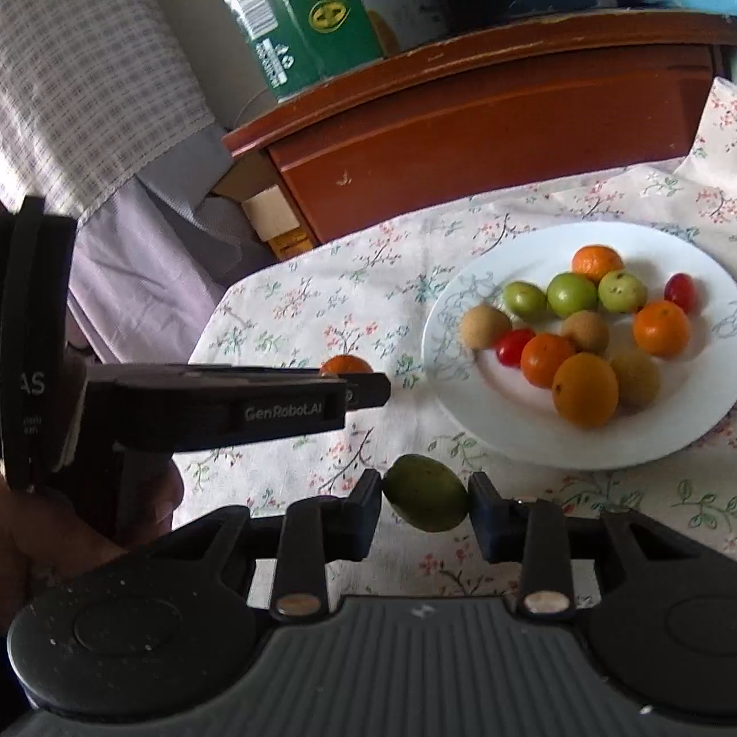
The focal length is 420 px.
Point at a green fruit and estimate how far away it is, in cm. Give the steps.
Location: (426, 494)
Opposite edges: (393, 463), (459, 524)
Apparent size = √((459 − 393)² + (524 − 463)²) = 90 px
True size ≈ 2.9 cm
Distance from the camera = focal length × true size / apparent size = 420 × 2.9 / 90 = 13.5 cm
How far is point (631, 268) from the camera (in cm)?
25.5
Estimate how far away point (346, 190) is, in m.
0.38
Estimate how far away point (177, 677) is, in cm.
3.6
